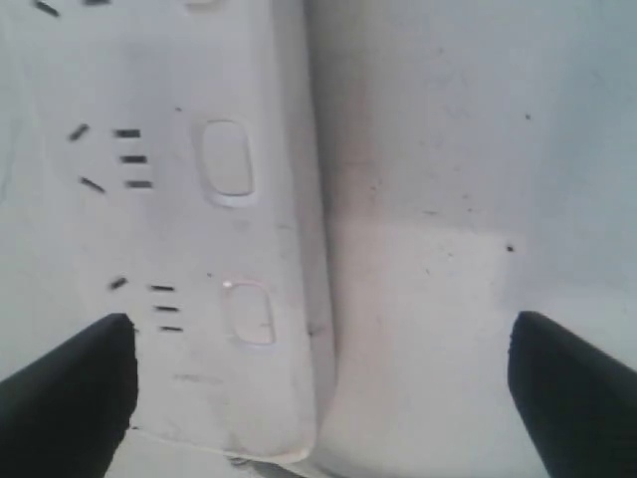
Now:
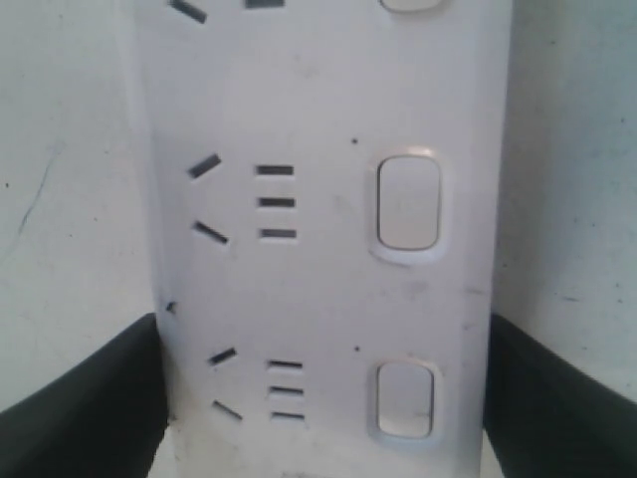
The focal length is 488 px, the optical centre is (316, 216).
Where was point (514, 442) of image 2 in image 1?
on the gripper
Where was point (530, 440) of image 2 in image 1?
on the gripper
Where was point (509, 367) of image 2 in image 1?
on the gripper
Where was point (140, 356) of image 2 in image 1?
on the gripper
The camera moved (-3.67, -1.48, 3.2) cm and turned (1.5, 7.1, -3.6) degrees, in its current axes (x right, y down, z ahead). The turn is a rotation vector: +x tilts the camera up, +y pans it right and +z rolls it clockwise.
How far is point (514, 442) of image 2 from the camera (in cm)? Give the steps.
Same point in image 1: it moves with the camera, so can't triangulate
Depth by eye ≈ 10.0 cm
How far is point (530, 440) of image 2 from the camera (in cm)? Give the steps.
Same point in image 1: it moves with the camera, so can't triangulate
Depth by eye ≈ 9.3 cm
